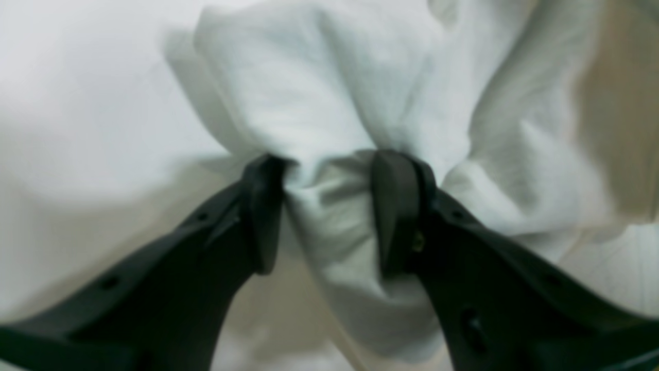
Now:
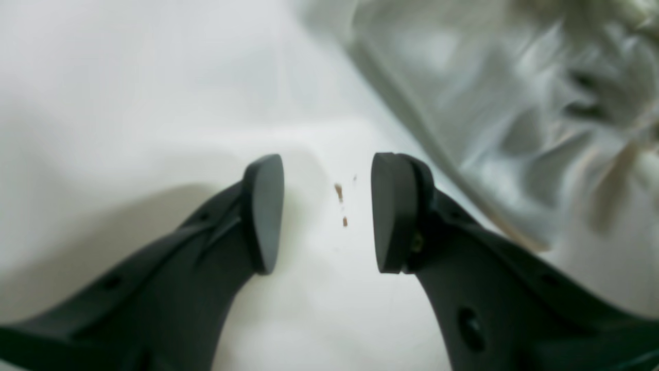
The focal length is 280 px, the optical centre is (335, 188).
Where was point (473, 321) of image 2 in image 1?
on the gripper
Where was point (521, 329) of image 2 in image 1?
on the gripper
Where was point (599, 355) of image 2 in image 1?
on the gripper
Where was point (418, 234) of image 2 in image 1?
on the gripper
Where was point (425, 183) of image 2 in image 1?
on the gripper
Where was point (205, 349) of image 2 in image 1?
on the gripper
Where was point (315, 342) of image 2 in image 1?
out of view
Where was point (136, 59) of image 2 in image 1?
out of view
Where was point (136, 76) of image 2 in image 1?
out of view
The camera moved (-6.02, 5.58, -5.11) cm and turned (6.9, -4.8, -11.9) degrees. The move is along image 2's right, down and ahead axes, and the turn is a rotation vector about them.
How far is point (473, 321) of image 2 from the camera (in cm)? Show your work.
In image 1: it moves with the camera, so can't triangulate
Depth by eye ~ 6.9 cm
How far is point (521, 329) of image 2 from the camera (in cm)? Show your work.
In image 1: it moves with the camera, so can't triangulate
Depth by eye ~ 5.5 cm
